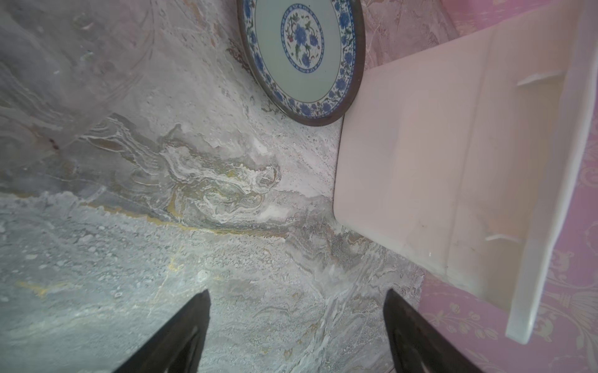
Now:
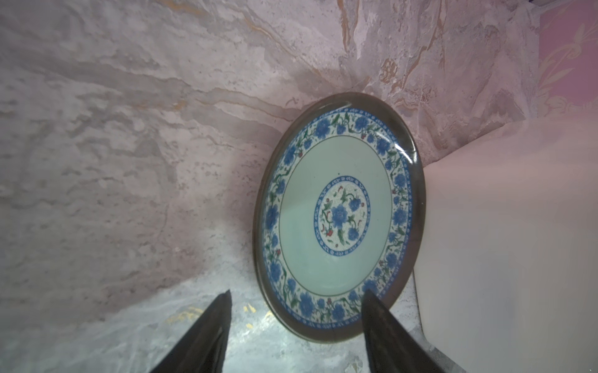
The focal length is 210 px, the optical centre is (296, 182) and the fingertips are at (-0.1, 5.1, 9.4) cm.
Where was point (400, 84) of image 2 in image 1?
[366, 2]
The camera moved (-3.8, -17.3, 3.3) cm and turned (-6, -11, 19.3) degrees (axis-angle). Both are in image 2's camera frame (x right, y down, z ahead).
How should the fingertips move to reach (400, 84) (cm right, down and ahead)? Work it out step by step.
In image 1: (366, 2)
Lens distortion: small
Corrected for the turn = (366, 2) rotated by (6, 11, -19.3) degrees = (343, -77)
Parallax in y = -77 - 84 = -161 px
Pixels from centre = -77 - 182 = -259 px
Depth = (focal length * move down - pixels from centre * move ahead) / parallax = (210 * (-17.3) - (-259) * 3.3) / (-161) = (-3633 - (-854.7)) / (-161) = -2778.3 / (-161) = 17.3 cm
Right of the camera ~ 8.6 cm
Down from the camera ~ -7.6 cm
Offset = (right, down, depth) - fingertips = (8.6, -7.6, 17.3) - (-0.1, 5.1, 9.4) = (8.7, -12.7, 7.9) cm
Is that point where the fingertips would close? no
